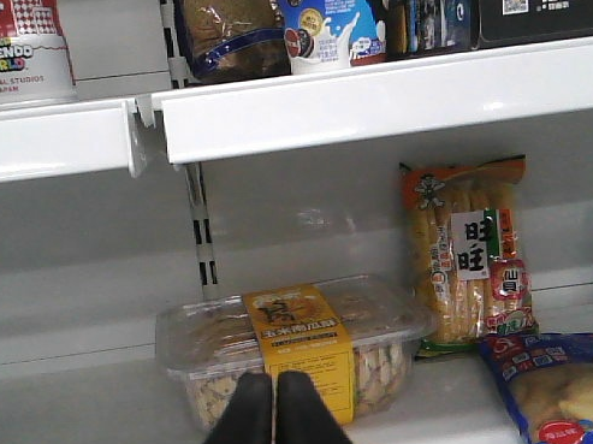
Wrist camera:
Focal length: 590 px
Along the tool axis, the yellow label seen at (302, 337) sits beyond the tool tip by 13.0in.
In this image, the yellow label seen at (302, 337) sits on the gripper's right.
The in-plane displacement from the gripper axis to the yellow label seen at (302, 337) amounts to 1.1in to the right and 6.3in down.
